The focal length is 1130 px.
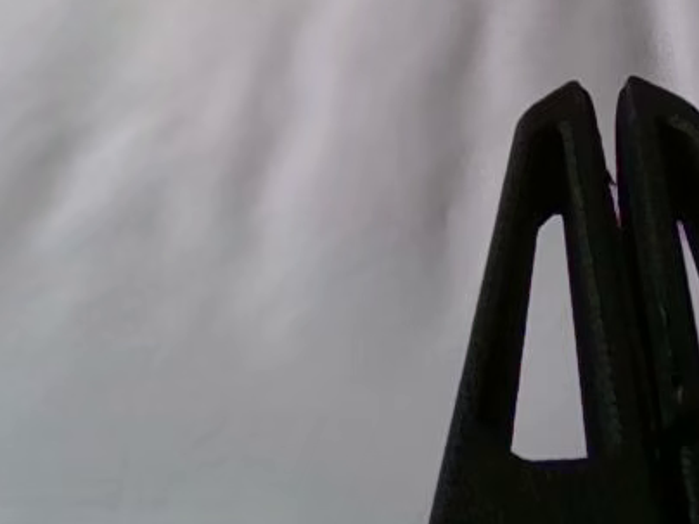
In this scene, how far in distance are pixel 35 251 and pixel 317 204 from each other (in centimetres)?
8.4

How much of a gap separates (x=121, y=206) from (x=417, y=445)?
11.8 cm

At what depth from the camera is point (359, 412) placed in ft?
1.07

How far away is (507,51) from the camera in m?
0.39

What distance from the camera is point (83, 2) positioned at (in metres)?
0.39

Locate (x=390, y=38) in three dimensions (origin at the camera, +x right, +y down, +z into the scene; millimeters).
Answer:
(15, -79, 392)

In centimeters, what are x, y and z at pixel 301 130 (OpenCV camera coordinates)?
(-1.5, -4.4, 37.4)

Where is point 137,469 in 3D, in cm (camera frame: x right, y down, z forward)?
(-5.6, 5.6, 32.2)

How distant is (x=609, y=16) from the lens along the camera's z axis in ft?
1.30

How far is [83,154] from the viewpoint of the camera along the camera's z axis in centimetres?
35.9

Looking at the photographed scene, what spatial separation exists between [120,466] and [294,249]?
8.1cm

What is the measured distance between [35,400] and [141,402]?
0.03 meters

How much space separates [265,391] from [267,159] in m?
0.08

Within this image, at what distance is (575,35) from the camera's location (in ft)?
1.28

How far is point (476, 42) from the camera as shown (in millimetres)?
391

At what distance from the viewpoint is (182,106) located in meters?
0.37

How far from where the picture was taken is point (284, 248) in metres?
0.35

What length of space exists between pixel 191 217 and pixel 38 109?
58mm
